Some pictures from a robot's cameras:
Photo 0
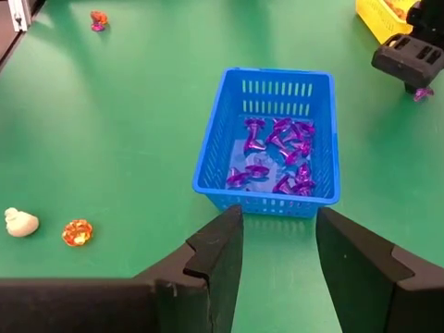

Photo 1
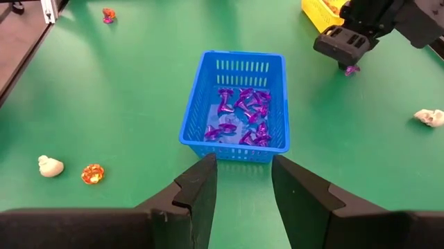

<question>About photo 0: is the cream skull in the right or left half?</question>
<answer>Left</answer>
